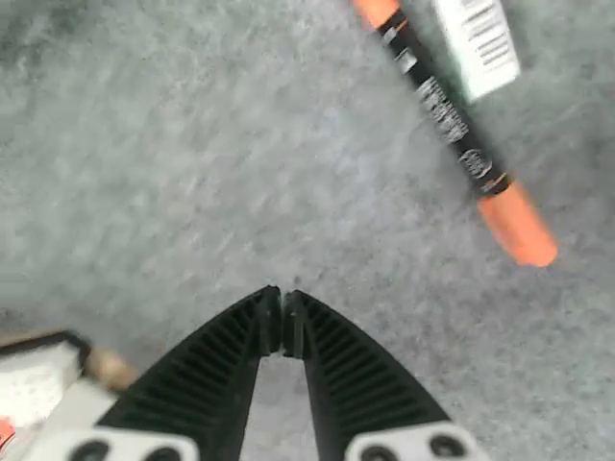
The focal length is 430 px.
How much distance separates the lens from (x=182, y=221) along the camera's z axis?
195 mm

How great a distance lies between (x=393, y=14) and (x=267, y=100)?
54 millimetres

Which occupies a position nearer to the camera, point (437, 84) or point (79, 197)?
point (437, 84)

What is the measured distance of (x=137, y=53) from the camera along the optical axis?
16.3cm

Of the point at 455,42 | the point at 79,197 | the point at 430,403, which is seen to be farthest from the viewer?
the point at 79,197

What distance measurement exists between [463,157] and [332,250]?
0.221ft

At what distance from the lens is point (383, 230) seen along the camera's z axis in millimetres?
187

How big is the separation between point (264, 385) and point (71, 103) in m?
0.17

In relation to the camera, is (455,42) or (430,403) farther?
(455,42)

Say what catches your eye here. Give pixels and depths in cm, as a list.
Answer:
- white barcoded eraser [480,43]: 14.7 cm
- orange-and-black marker [447,119]: 16.1 cm

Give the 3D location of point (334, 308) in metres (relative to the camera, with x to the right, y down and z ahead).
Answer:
(0.009, 0.037, 0.209)

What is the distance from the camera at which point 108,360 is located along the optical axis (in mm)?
240

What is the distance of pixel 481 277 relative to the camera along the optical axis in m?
0.19

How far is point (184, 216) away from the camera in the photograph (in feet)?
0.64

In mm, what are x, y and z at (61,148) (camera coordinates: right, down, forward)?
(-108, -35, 184)

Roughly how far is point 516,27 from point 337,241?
0.341ft

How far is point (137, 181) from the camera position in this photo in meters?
0.19

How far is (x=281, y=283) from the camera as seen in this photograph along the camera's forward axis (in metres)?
0.20
